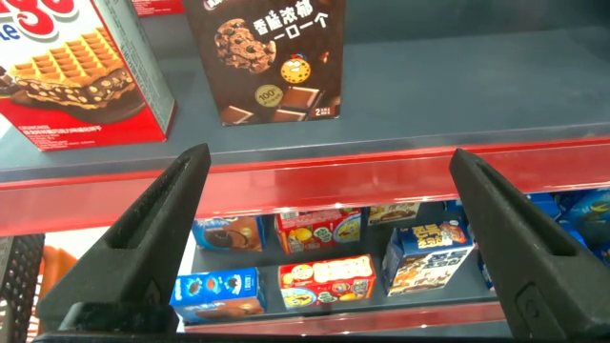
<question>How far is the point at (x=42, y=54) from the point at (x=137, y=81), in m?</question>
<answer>0.04 m.</answer>
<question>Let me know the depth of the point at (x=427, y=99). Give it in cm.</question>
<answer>21 cm.</answer>
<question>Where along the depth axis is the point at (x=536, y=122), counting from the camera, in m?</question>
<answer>0.19 m.</answer>
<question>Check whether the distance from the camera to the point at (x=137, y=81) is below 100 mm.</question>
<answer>No.</answer>
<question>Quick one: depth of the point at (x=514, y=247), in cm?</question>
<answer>9 cm.</answer>
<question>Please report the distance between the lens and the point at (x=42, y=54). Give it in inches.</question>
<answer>6 in.</answer>
